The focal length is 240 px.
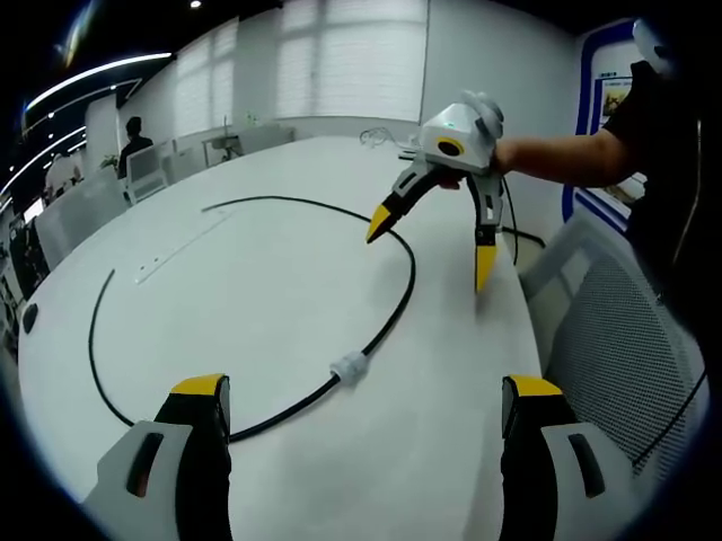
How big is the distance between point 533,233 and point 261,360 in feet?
9.569

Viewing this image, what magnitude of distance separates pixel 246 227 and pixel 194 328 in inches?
9.87

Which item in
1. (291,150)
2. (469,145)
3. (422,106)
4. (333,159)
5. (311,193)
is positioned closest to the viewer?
(469,145)

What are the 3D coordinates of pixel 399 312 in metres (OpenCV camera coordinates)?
(0.039, 0.044, 0.264)

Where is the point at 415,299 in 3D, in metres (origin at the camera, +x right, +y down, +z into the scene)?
(0.062, 0.032, 0.290)

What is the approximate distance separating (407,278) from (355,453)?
0.228 metres

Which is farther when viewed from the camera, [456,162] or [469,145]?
[456,162]

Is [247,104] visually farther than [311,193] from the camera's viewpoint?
Yes

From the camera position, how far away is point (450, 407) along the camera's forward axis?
17.8 centimetres

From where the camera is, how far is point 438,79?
1671 mm

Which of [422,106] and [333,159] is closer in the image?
[333,159]

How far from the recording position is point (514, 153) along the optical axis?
0.831ft

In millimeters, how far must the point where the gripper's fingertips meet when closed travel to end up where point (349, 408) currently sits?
84

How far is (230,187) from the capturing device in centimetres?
62.5

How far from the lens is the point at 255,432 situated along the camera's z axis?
14.6 cm

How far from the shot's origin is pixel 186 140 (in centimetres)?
270.6

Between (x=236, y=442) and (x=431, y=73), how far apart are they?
8.807ft

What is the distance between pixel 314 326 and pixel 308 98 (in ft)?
9.215

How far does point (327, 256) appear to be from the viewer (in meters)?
0.352

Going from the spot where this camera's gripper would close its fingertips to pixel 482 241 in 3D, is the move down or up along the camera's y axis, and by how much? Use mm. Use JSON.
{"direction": "up", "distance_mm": 93}

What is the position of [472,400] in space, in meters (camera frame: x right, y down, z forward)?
(0.099, 0.117, 0.182)

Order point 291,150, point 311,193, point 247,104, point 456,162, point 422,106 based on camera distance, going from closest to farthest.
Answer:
point 456,162 → point 311,193 → point 291,150 → point 422,106 → point 247,104

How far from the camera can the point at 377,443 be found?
0.502ft

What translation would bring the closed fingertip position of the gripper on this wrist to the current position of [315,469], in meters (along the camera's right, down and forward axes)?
(-0.041, 0.088, 0.016)

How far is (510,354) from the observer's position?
22.2cm

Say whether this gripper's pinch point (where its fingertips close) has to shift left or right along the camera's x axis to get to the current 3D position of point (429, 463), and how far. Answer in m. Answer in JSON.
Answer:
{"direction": "right", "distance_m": 0.046}

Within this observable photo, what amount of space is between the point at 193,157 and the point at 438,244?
3636 mm
